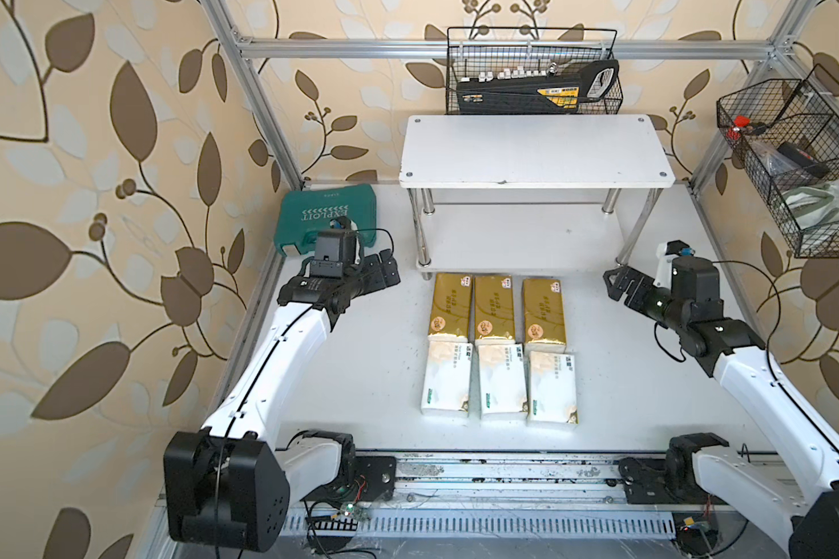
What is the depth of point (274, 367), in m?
0.474
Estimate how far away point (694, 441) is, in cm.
67.1
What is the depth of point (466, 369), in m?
0.842
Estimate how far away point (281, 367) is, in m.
0.473
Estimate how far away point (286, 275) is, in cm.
105.0
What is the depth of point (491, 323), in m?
0.874
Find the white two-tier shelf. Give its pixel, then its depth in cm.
(566, 191), 122.8 cm
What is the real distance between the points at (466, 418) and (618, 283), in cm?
39.4
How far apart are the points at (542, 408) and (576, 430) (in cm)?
9.5
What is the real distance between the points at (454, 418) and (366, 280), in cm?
33.7
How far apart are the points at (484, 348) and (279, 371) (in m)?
0.473
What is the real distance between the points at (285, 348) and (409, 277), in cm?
54.6
